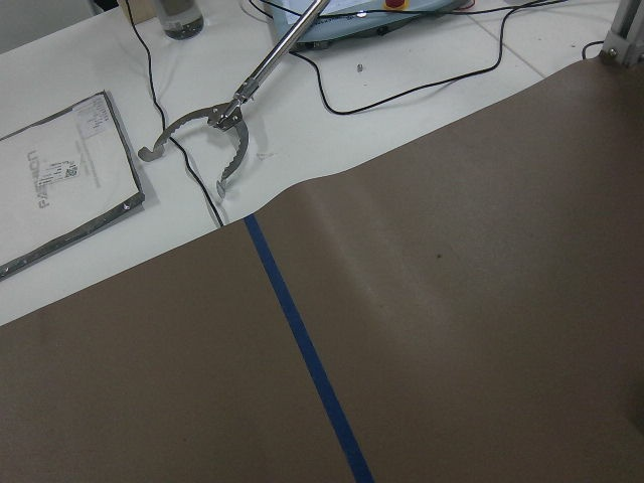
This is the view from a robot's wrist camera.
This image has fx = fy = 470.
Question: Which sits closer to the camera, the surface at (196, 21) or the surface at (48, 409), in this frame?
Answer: The surface at (48, 409), by the look of it.

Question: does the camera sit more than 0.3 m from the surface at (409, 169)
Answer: Yep

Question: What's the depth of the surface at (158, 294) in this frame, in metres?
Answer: About 0.382 m from the camera.

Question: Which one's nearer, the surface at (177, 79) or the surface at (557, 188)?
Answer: Pretty sure it's the surface at (557, 188).

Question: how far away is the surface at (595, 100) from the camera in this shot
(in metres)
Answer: Roughly 0.415 m.

